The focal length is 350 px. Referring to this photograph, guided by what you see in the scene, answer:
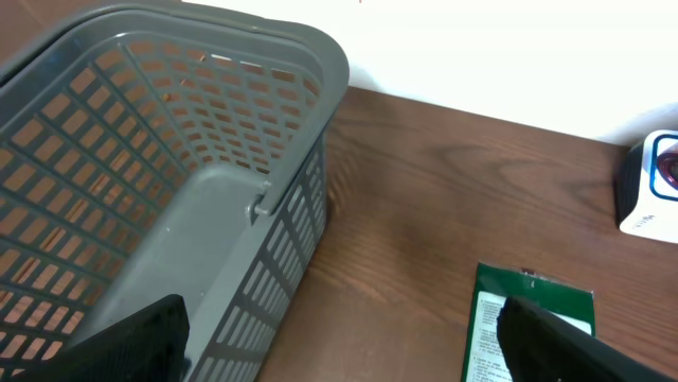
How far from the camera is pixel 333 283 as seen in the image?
0.463 metres

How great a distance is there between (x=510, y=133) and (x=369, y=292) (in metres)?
0.349

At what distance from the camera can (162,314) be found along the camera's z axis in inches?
3.29

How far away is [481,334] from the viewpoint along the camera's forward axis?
40.6cm

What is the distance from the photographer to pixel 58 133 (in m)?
0.347

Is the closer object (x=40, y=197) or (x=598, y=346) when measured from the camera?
(x=598, y=346)

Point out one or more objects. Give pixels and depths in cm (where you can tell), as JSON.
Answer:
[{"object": "green wipes pack", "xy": [530, 302]}, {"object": "grey basket", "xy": [159, 159], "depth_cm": 47.4}]

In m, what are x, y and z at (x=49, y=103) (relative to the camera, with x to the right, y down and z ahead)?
(-0.295, -0.089, 0.344)

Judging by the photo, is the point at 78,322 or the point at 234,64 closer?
the point at 234,64

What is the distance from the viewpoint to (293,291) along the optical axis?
416 millimetres

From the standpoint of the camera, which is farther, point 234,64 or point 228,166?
point 228,166

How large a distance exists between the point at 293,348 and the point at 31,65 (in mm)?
399

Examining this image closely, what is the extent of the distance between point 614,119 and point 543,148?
99 millimetres

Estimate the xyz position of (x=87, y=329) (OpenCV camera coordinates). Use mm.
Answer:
(-323, 175, 433)

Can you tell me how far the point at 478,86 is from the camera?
0.545 metres

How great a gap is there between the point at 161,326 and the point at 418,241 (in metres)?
0.430

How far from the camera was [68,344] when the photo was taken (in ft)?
1.375

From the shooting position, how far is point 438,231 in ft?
1.601
